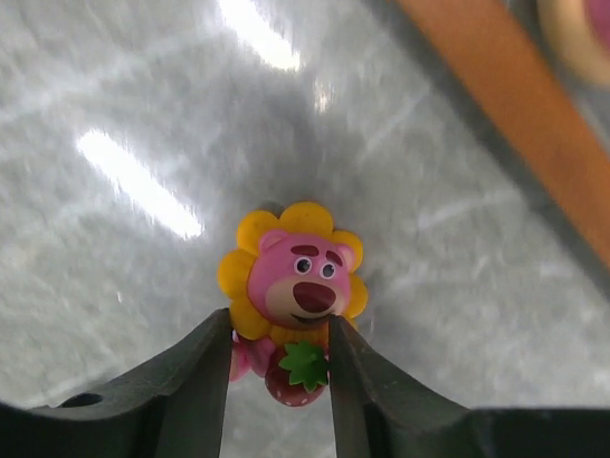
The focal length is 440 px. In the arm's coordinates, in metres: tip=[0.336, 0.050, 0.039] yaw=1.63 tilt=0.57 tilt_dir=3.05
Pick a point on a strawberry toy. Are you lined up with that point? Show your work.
Strawberry toy: at (296, 374)
Spot straight below the gripper: (281, 322)
Error right in the image ≈ 0.003 m
Error up in the image ≈ -0.012 m
Image right, in the arm's axes = (cos(yaw), sin(yaw)) = (cos(1.63), sin(1.63)) = (-0.059, 0.998)
Image up, in the arm's axes = (-sin(yaw), cos(yaw)) = (-0.998, -0.059)
Move = error right × image right + error up × image up = 0.003 × (-0.059, 0.998) + (-0.012) × (-0.998, -0.059) = (0.012, 0.004) m
Target = tip + move = (0.336, 0.050) + (0.012, 0.004) = (0.348, 0.054) m
Distance to move = √(0.012² + 0.004²) = 0.013 m
Lined up (within 0.02 m)? 0.013 < 0.02, so yes
